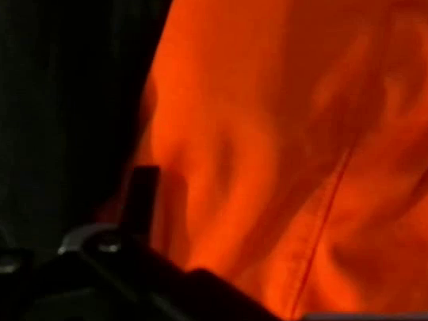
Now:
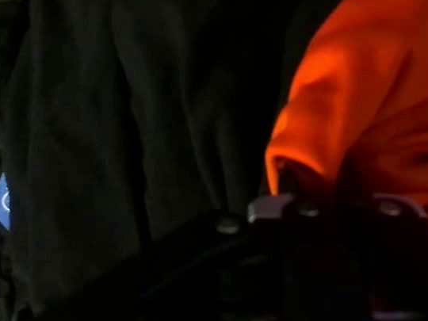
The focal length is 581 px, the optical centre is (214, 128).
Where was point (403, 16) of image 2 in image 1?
moved
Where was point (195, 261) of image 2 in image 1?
on the gripper
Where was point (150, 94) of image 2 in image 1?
out of view
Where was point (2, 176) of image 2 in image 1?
out of view
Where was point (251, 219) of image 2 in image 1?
on the gripper
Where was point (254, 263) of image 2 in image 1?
on the gripper
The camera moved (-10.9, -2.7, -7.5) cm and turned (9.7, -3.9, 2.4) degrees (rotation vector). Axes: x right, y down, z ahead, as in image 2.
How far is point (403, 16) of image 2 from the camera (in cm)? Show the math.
Same point in image 1: it moved, so can't triangulate
Estimated depth ≈ 15.8 cm
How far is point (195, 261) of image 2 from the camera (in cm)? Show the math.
Same point in image 1: it moves with the camera, so can't triangulate
Estimated depth ≈ 10.8 cm
